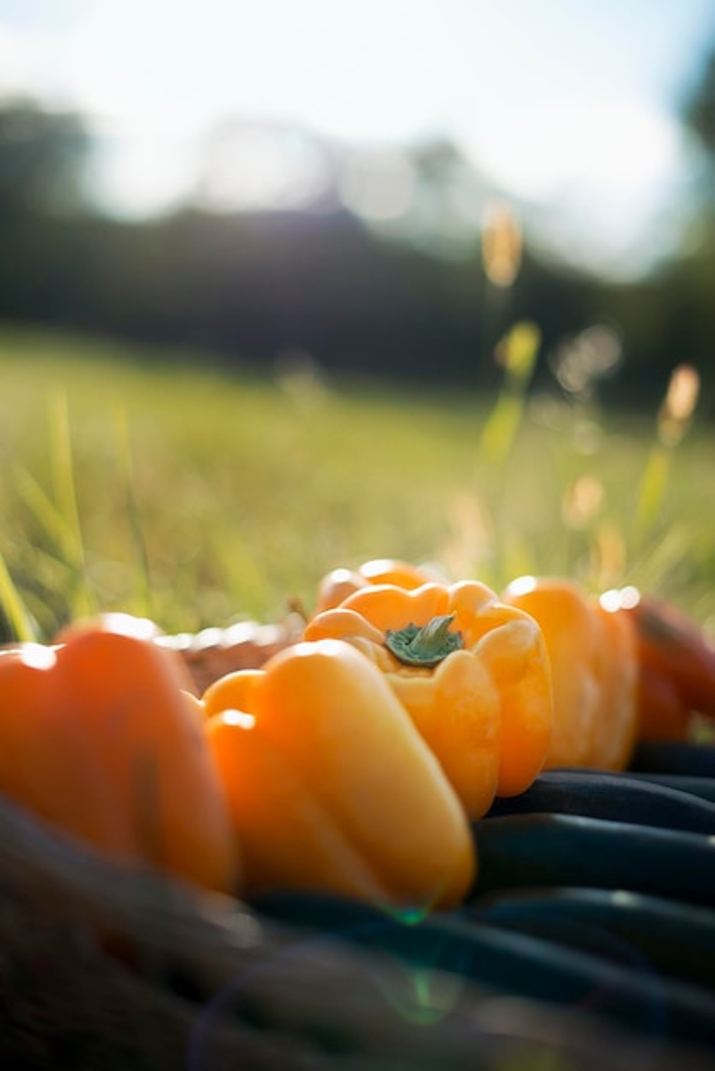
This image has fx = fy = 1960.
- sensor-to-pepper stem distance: 713 mm
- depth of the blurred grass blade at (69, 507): 1048 mm
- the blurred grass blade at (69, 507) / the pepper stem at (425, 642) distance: 384 mm
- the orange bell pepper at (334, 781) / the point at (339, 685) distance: 31 mm
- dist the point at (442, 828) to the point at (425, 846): 8 mm
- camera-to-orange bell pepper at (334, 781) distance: 641 mm
